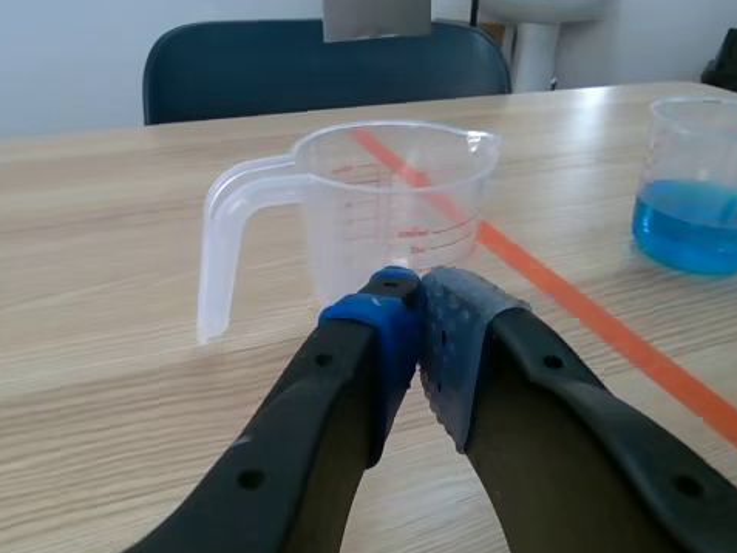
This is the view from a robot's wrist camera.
Give a pixel on the dark blue chair, and its distance along the optical axis in inches.
(312,70), 27.6 inches
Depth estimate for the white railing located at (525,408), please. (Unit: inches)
I don't see the white railing anywhere in the frame.
Distance of the spot at pixel (533,281) from the lens? (Unit: inches)
Its depth is about 13.8 inches.
Give the pixel coordinates of a plain whitish wall.
(19,2)
